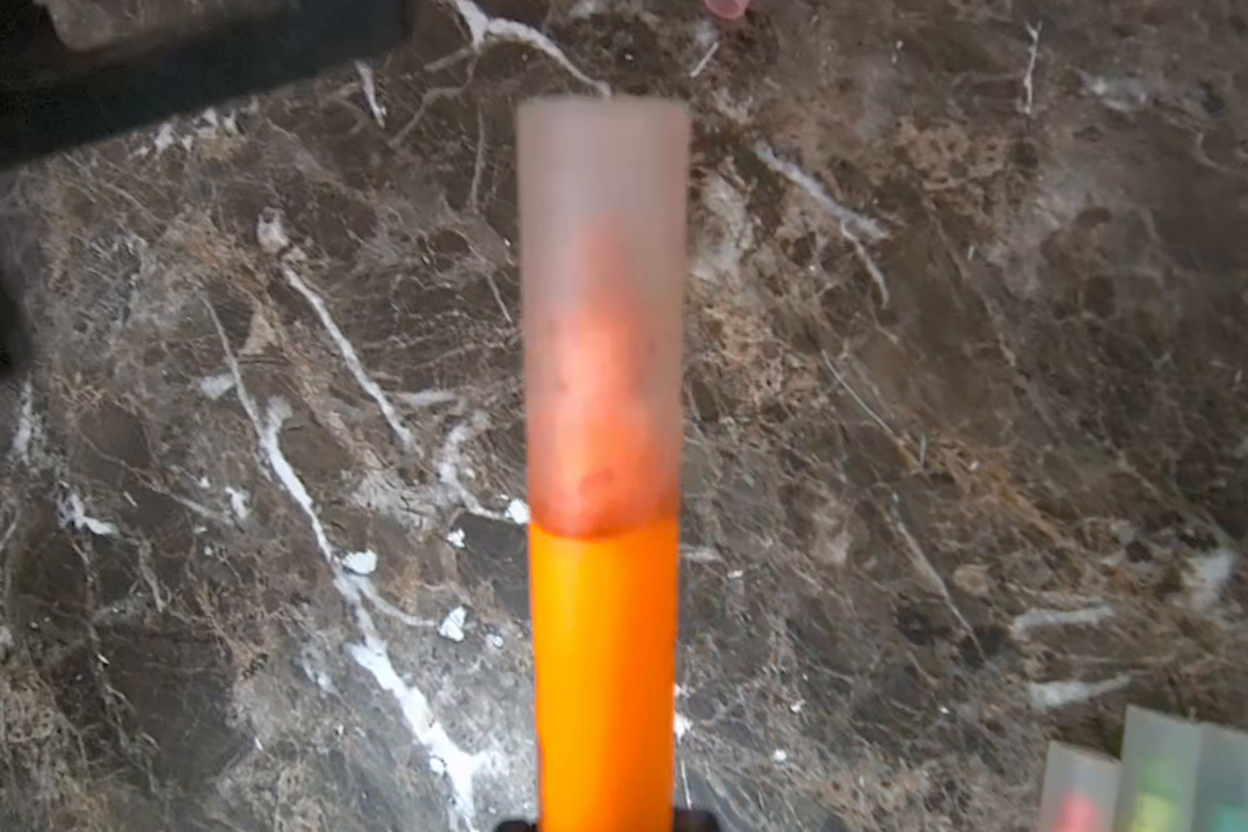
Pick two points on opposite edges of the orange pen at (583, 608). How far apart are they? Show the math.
Actual span ~ 1.4 cm
Edges: (532, 608), (676, 608)
Apparent span = 676 - 532 = 144 px
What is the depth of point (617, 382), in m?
0.068
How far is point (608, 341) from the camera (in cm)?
6.7
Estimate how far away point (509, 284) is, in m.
0.255
